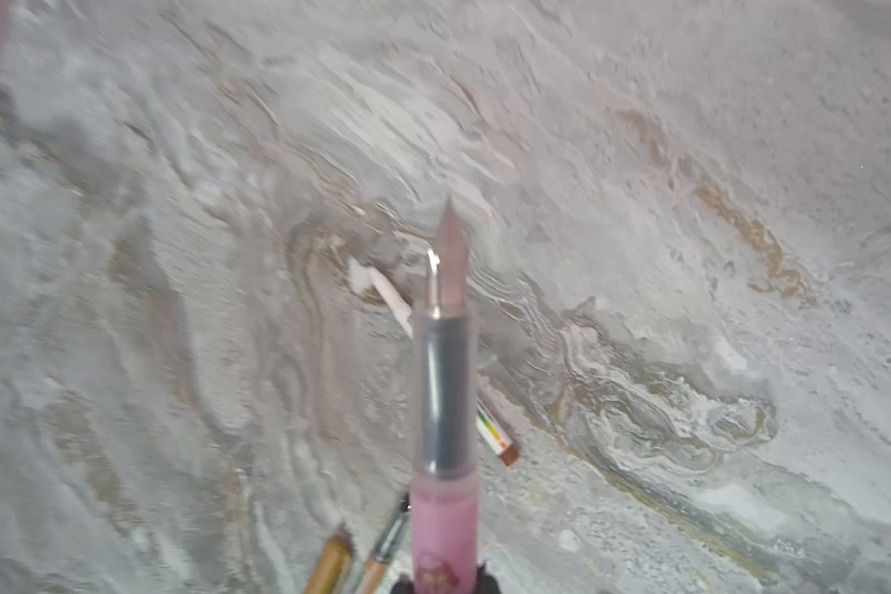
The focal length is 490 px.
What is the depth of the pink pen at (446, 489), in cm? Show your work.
Real span ≈ 1.1 cm
Edges: (410, 489), (478, 489)
Apparent span = 478 − 410 = 68 px
Distance from the camera = focal length × real span / apparent span = 490 × 1.1 / 68 = 7.9 cm
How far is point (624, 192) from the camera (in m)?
0.250
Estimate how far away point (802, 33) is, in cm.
22.8
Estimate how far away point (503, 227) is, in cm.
26.9
